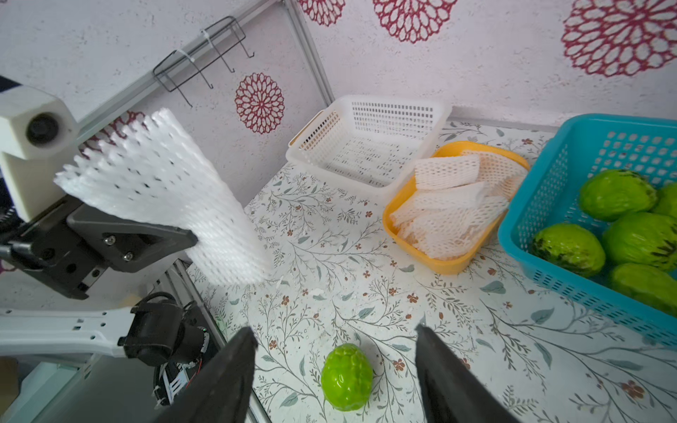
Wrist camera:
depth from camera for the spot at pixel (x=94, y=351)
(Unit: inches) 14.4 inches
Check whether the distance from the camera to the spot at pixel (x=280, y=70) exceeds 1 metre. No
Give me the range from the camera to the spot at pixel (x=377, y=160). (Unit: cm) 62.0 centimetres
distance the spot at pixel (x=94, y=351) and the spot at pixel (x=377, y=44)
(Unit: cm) 84.5 centimetres
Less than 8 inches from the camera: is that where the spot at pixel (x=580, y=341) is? No
